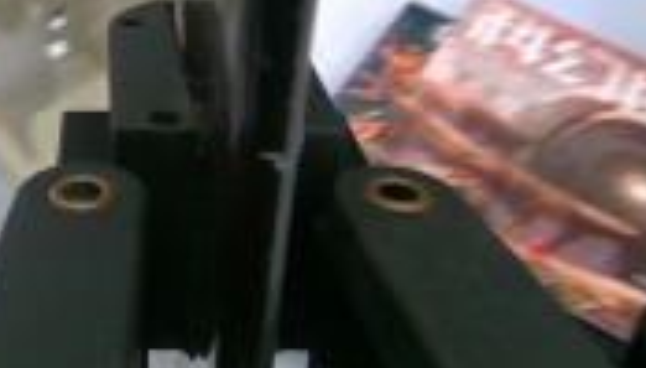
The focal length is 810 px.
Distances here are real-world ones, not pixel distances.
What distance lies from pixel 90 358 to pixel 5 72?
1.274 feet

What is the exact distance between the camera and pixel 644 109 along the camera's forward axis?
1.583 ft

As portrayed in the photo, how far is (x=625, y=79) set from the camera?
1.626 feet

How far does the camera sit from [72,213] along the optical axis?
7.2 centimetres

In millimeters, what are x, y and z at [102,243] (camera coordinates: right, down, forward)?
(-19, 5, 69)

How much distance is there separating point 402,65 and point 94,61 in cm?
17.8

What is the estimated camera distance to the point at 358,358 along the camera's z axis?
0.261 feet

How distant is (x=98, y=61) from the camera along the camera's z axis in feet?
1.50

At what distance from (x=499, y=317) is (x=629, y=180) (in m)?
0.41

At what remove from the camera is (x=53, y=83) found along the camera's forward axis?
44.0 centimetres

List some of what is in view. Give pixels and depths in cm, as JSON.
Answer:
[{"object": "red magazine", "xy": [614, 169], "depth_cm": 45.1}]

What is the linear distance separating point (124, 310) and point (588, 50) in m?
0.48

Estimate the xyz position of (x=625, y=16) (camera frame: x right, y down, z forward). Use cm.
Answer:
(19.6, -11.3, 58.1)

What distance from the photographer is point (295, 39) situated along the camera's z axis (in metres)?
0.06

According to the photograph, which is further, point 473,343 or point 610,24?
point 610,24

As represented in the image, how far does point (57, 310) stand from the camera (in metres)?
0.06
